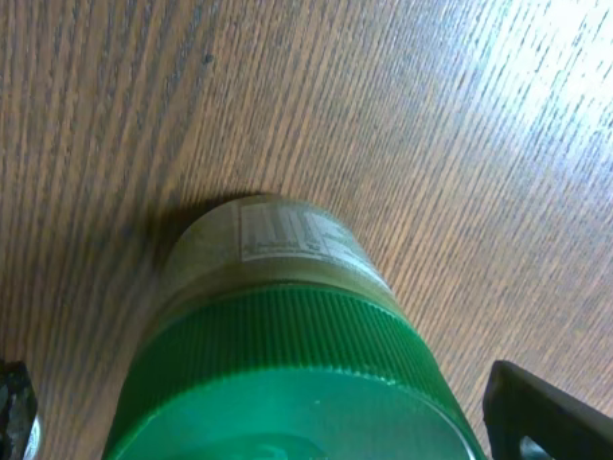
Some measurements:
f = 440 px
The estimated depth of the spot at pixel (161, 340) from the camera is 2.9 in.
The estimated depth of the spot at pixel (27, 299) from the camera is 5.4 in.
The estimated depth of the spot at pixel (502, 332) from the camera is 6.7 in.
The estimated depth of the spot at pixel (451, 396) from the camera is 2.9 in.
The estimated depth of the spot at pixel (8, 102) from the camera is 4.5 in.
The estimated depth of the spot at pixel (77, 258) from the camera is 5.3 in.
